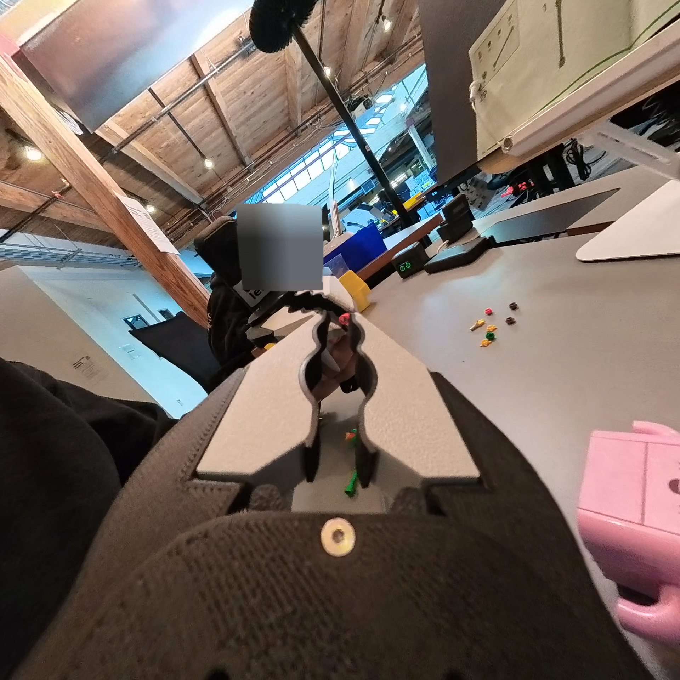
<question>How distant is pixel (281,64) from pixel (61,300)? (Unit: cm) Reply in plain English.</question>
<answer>Roughly 446.4cm.</answer>
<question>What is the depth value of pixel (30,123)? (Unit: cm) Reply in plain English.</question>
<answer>Roughly 164.8cm from the viewpoint.</answer>
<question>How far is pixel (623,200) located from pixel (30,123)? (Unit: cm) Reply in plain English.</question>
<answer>That's roughly 272.2cm.</answer>
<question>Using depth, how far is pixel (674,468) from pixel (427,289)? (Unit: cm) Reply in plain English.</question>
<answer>Estimated: 46.8cm.</answer>
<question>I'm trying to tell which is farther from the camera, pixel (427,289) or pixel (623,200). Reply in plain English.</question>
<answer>Looks like pixel (427,289).</answer>
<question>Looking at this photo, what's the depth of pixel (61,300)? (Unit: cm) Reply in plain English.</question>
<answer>It's roughly 361.2cm from the lens.</answer>
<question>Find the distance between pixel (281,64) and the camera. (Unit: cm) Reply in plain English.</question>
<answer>Roughly 417.5cm.</answer>
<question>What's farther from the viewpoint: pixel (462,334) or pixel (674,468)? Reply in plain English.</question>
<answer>Pixel (462,334) is farther.</answer>
